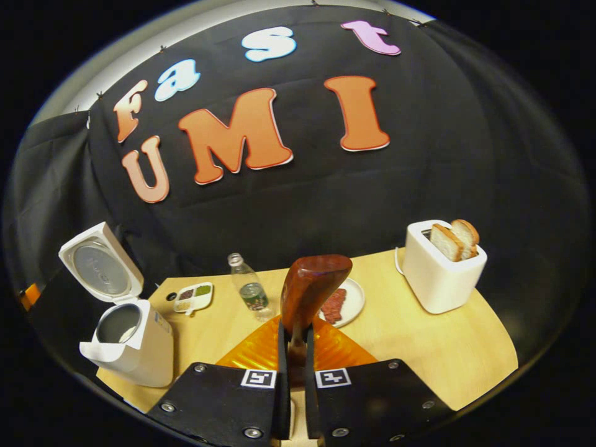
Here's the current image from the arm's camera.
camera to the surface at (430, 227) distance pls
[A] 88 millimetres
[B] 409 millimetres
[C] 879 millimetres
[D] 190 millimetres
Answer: [B]
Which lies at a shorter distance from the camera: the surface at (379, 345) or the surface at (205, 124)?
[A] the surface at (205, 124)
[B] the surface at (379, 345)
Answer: [B]
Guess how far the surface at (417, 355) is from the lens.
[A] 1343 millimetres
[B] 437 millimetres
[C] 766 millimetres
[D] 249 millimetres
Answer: [D]
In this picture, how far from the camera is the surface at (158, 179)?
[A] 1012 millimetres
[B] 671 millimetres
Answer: [B]
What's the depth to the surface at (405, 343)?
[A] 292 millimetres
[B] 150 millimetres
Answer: [A]
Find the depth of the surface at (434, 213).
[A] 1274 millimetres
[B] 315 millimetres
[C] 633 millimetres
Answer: [C]
